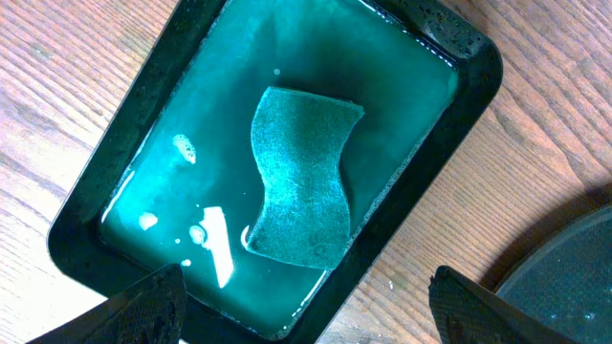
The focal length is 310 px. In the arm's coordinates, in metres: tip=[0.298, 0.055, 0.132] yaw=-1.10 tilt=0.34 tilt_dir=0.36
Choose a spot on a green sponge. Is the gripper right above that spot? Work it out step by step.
Green sponge: pixel (301, 177)
Going straight down, the gripper lands at: (299, 201)
Offset right in the picture: about 0.001 m
Offset up in the picture: about 0.016 m
Picture right, in the arm's axes = (cos(yaw), sin(yaw)) = (cos(-1.10), sin(-1.10)) = (0.454, -0.891)
Picture up, in the arm's axes = (-sin(yaw), cos(yaw)) = (0.891, 0.454)
Move = offset right * picture right + offset up * picture up = 0.001 * (0.454, -0.891) + 0.016 * (0.891, 0.454) = (0.015, 0.006) m
New position = tip + move = (0.298, 0.055) + (0.015, 0.006) = (0.313, 0.061) m
Length of the move = sqrt(0.015^2 + 0.006^2) = 0.016 m
Lined up (within 0.02 m)? 0.016 < 0.02, so yes
